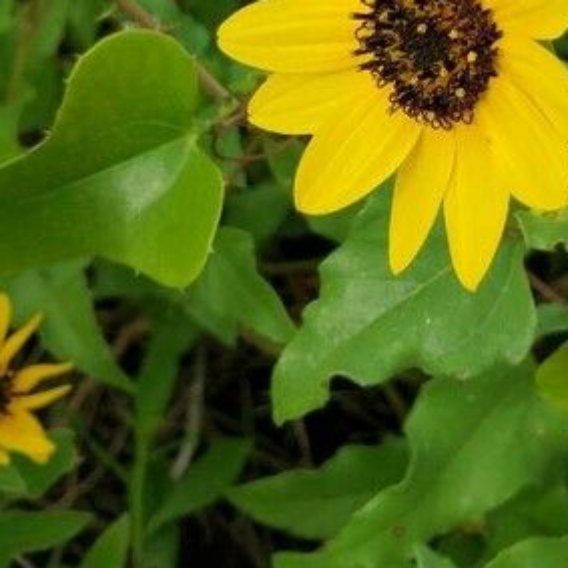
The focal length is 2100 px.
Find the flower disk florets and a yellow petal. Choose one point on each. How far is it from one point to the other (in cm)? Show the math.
Flower disk florets: at (428, 43), depth ~ 31.4 cm
Yellow petal: at (474, 209), depth ~ 30.1 cm
Offset in the image plane ~ 2.5 cm
Depth offset = 31.4 - 30.1 = 1.3 cm
Total distance = sqrt(offset in the image plane**2 + depth offset**2) = sqrt(2.5**2 + 1.3**2) = 2.8 cm
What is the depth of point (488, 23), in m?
0.310
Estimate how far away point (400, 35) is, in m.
0.320
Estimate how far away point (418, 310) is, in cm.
31.6
